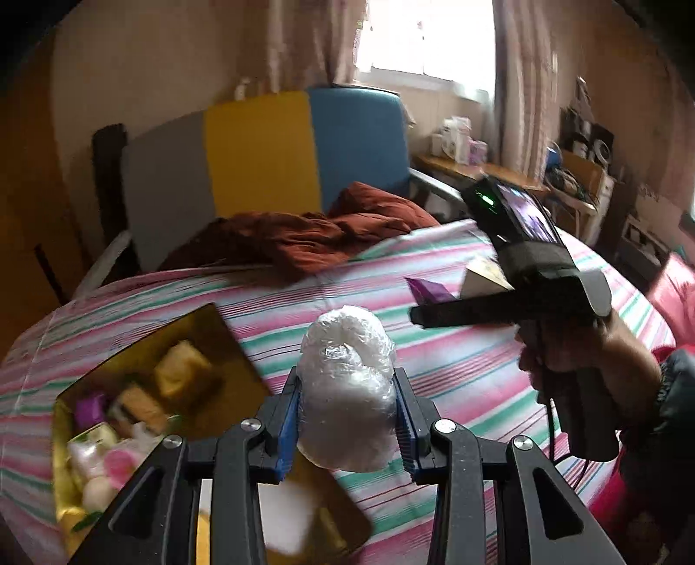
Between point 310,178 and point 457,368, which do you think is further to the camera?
point 310,178

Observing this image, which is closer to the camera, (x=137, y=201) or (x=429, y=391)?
(x=429, y=391)

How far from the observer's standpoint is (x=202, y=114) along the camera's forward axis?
0.665 m

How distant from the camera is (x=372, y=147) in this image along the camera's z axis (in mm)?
877

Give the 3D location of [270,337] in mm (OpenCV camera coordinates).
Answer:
(-91, 40, 310)

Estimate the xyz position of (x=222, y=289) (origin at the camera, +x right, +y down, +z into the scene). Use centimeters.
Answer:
(-19.5, -2.3, 38.9)

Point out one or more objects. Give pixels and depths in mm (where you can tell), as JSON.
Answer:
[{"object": "wooden desk", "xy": [473, 170]}, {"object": "open gold-lined box", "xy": [235, 373], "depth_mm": 269}, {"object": "purple sachet", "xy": [428, 291]}]

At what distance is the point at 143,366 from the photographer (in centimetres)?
25.0

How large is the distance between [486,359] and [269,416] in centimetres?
27.6

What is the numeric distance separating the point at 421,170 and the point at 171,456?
4.594ft

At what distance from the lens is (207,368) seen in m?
0.241

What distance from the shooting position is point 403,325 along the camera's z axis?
12.82 inches

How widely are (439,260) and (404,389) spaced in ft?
1.274

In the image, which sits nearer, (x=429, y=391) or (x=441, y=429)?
(x=441, y=429)

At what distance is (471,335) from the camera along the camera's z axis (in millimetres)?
311

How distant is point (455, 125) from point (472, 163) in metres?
0.229

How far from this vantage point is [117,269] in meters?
0.769

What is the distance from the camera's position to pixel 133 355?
237 millimetres
